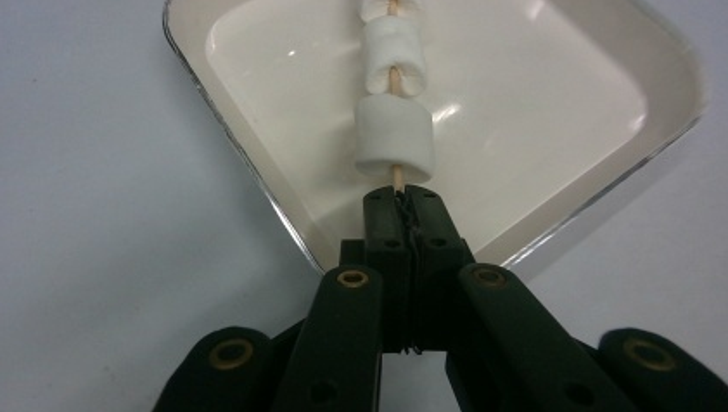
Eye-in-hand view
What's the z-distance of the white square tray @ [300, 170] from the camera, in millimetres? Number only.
128

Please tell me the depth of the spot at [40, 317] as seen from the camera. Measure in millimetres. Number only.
112

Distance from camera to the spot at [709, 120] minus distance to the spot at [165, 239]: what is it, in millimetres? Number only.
22

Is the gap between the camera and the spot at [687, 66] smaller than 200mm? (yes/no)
yes

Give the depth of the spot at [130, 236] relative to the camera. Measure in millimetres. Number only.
121

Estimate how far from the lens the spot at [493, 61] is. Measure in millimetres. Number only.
146

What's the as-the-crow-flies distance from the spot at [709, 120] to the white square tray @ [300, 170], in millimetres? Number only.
156

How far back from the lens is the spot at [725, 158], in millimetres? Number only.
137

